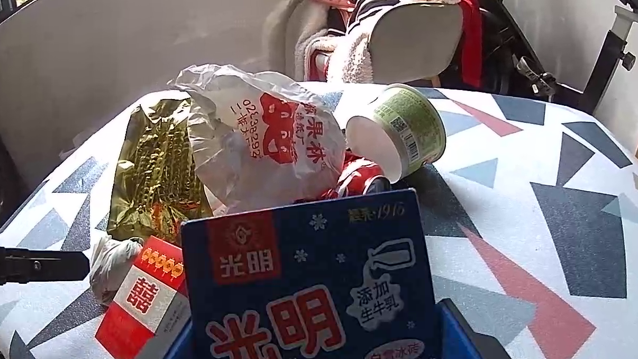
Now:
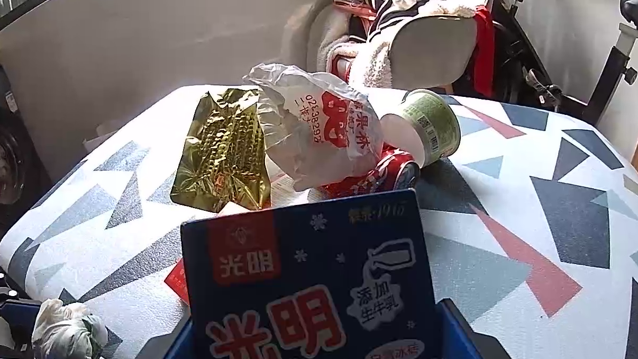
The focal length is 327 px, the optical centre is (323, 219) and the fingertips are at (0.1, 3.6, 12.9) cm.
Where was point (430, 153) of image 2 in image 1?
[409, 161]
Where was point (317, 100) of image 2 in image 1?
[256, 105]
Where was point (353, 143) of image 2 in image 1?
[302, 157]
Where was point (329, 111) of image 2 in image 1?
[270, 118]
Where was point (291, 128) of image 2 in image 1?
[223, 141]
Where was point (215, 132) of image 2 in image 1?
[148, 153]
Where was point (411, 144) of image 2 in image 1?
[385, 151]
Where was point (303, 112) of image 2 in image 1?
[241, 121]
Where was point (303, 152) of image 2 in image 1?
[237, 171]
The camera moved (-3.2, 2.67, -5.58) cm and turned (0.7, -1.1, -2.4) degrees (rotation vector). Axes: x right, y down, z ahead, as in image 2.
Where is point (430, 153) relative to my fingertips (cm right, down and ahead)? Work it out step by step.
In image 1: (409, 161)
Lens distortion: too large to triangulate
Depth by eye ≈ 31.9 cm
Right of the camera ≈ 11.0 cm
Down from the camera ≈ -6.9 cm
From the fingertips = (right, down, depth) − fingertips = (11.0, -6.9, 31.9) − (0.1, 3.6, 12.9) = (10.9, -10.5, 19.0) cm
Between the fingers? no
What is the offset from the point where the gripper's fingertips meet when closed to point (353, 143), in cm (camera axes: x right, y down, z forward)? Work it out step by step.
In image 1: (302, 157)
Lens distortion: small
With the camera's turn undone = (302, 157) rotated by (-0.7, 1.1, 2.4) degrees = (311, 160)
Parallax in x = 311 − 353 = -42 px
Pixels from centre = 311 − 323 = -12 px
Depth = (focal length × move right − pixels from centre × move ahead) ÷ parallax = (327 × (-3.2) − (-12) × (-5.58)) ÷ (-42) = (-1046.4 − 66.96) ÷ (-42) = -1113.36 ÷ (-42) = 26.5 cm
Right of the camera ≈ 2.5 cm
Down from the camera ≈ -6.4 cm
From the fingertips = (right, down, depth) − fingertips = (2.5, -6.4, 26.5) − (0.1, 3.6, 12.9) = (2.4, -10.0, 13.6) cm
Between the fingers? no
